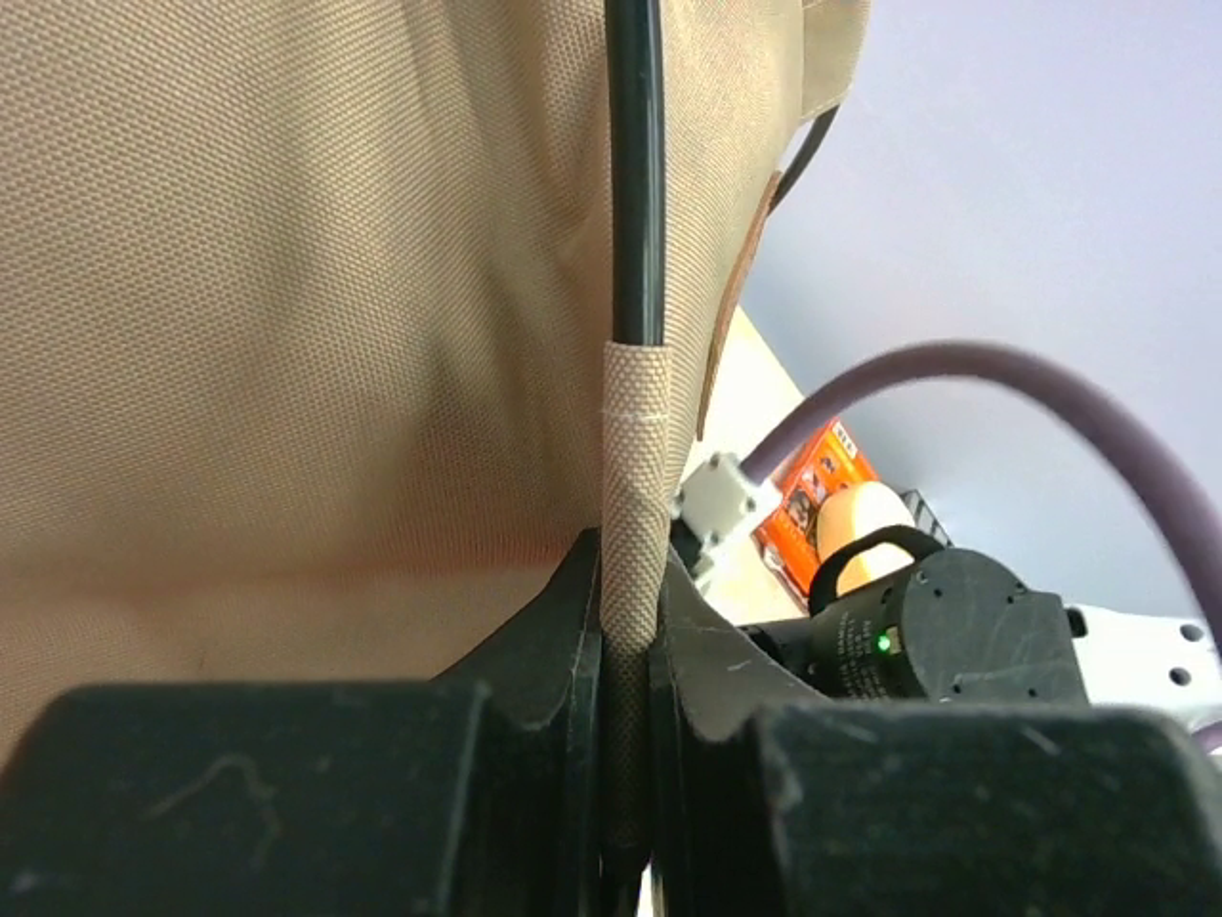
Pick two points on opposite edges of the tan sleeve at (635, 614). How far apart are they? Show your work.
Physical size ≈ 6.9 cm
Edge pixels: (631, 847), (640, 348)
Size in pixels = √((640 − 631)² + (847 − 348)²) = 499 px
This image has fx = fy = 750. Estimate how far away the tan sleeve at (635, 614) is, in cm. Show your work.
Depth = focal length × physical size ÷ size in pixels = 750 × 6.9 ÷ 499 = 10.4 cm
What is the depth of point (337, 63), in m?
0.108
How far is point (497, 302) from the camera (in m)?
0.128
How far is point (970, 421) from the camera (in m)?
0.739
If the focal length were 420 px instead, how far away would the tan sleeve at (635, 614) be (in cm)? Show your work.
Depth = focal length × physical size ÷ size in pixels = 420 × 6.9 ÷ 499 = 5.8 cm
